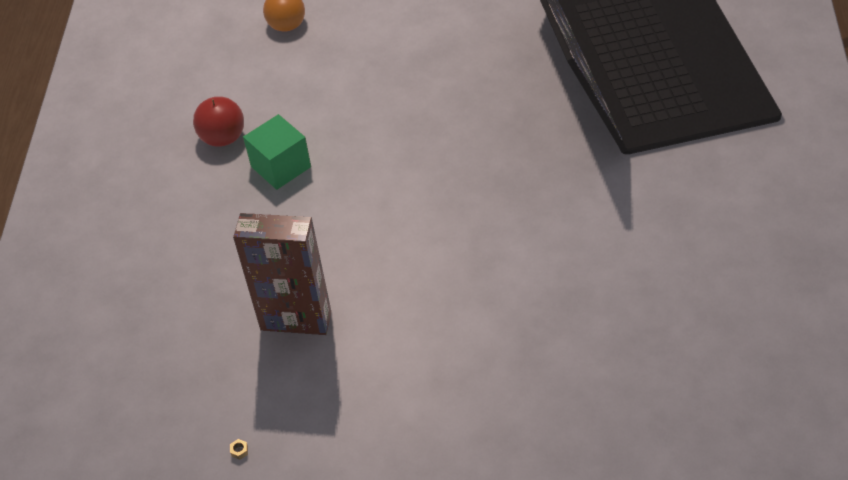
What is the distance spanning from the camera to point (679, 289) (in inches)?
62.14

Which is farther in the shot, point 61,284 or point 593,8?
point 593,8

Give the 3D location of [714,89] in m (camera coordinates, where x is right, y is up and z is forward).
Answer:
(0.410, 0.213, 1.776)

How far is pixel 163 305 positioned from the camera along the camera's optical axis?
1615 millimetres

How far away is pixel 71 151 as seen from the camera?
5.902ft

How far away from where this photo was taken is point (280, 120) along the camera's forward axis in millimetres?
1725

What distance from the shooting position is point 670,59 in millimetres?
1818

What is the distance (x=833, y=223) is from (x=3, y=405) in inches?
42.18

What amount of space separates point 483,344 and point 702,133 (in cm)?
45.1

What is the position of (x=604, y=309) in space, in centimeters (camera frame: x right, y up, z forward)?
(22.5, -8.7, 156.7)

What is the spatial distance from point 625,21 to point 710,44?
13.1cm

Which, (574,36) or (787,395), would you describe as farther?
(574,36)

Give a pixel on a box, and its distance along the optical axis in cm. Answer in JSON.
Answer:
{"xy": [283, 273], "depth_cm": 147.7}

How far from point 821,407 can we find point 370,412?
20.73 inches

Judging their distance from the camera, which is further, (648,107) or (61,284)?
(648,107)

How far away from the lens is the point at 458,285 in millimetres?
1605

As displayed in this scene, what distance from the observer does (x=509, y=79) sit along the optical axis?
1832 mm

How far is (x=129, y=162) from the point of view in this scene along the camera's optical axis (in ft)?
5.833

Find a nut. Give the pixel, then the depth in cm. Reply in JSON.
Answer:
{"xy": [237, 445], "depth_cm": 147.4}
